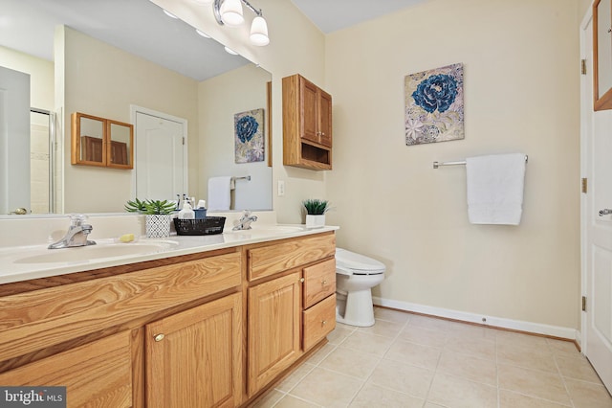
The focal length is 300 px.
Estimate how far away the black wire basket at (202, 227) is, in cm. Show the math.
Opposite edges: (174, 227), (224, 225)
Actual size: about 23.9 cm
Apparent size = sqrt((224 - 174)^2 + (227 - 225)^2) = 50 px
Depth = focal length * actual size / apparent size = 300 * 23.9 / 50 = 143.4 cm
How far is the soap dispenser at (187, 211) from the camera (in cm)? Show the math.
Opposite edges: (186, 200), (186, 219)
Actual size: about 9.4 cm
Apparent size = 219 - 200 = 19 px
Depth = focal length * actual size / apparent size = 300 * 9.4 / 19 = 148.4 cm
